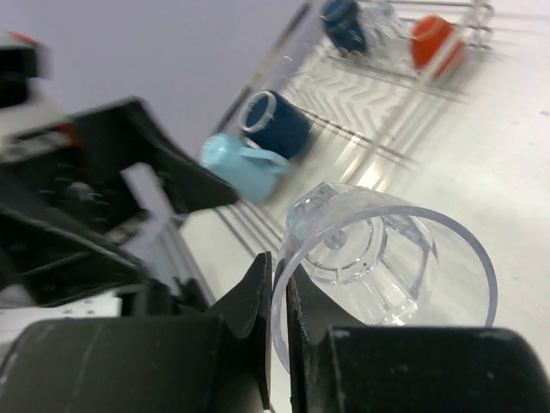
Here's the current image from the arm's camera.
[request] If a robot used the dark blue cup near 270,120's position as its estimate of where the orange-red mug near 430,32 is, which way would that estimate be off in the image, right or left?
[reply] left
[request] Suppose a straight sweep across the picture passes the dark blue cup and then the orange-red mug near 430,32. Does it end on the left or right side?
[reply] right
